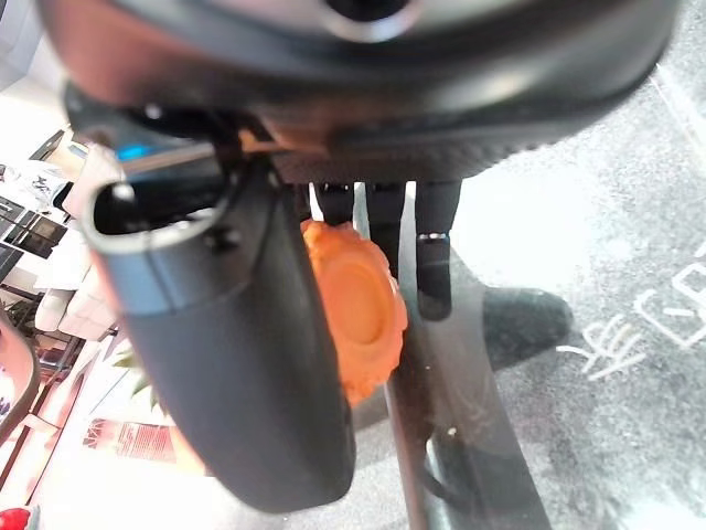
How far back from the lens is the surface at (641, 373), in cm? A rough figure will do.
10 centimeters
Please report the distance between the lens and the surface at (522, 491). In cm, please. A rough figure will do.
11 centimeters
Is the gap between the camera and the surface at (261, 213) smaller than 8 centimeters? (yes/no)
Yes
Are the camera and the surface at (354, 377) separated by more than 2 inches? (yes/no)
Yes
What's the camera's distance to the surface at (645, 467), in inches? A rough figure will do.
4 inches
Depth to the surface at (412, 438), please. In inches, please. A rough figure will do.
5 inches
